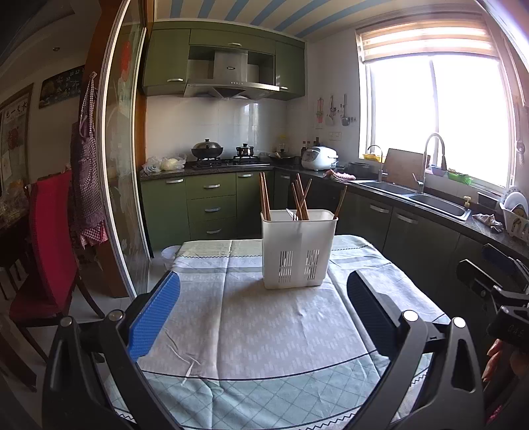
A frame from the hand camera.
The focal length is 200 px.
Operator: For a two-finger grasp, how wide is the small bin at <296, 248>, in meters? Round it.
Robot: ~0.14 meters
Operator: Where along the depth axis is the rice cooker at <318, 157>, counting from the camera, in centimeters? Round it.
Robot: ~165 centimeters
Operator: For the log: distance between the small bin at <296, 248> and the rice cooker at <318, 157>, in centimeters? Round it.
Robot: ~145 centimeters
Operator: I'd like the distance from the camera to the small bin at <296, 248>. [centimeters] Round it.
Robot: ~38 centimeters
